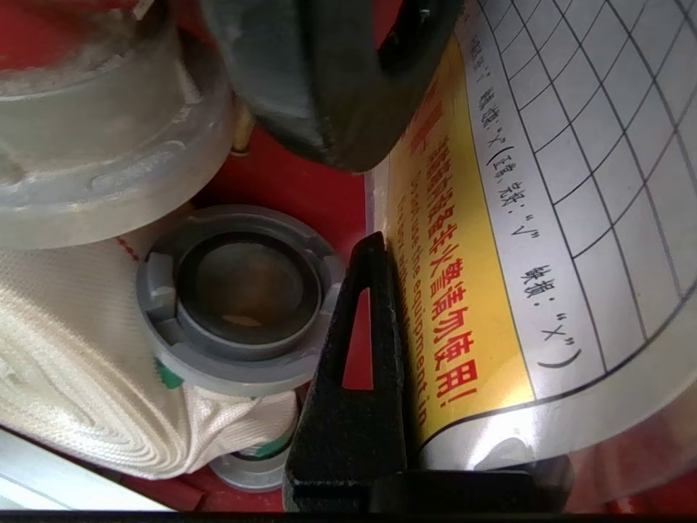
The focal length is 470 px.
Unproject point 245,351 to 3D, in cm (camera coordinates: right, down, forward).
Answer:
(-4.5, 4.0, 20.8)

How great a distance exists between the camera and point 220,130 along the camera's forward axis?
0.156m

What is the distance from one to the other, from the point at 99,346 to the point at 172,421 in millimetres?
77

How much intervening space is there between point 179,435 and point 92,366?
84 mm

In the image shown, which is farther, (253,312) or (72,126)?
(253,312)

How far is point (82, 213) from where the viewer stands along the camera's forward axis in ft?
0.419

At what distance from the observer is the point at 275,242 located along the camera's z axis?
0.243 m

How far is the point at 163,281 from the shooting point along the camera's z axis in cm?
20.6

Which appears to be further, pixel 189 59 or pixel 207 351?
pixel 207 351

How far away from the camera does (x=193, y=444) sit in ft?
0.937

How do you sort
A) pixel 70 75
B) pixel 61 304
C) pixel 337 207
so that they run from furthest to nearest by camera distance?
pixel 337 207, pixel 61 304, pixel 70 75

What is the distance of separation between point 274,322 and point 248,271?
0.030m

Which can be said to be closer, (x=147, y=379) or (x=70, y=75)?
(x=70, y=75)

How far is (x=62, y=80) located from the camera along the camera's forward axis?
114 millimetres

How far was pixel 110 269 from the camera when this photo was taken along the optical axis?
8.22 inches

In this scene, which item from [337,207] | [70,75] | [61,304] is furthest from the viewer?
[337,207]

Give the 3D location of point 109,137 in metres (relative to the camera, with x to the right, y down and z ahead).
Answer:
(-0.063, -0.033, 0.126)

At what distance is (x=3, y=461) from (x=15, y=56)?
36.5 centimetres

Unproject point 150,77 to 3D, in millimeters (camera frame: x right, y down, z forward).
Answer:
(-55, -51, 130)

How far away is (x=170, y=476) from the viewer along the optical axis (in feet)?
1.091

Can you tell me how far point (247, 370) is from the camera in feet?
0.679

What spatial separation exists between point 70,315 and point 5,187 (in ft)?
0.294
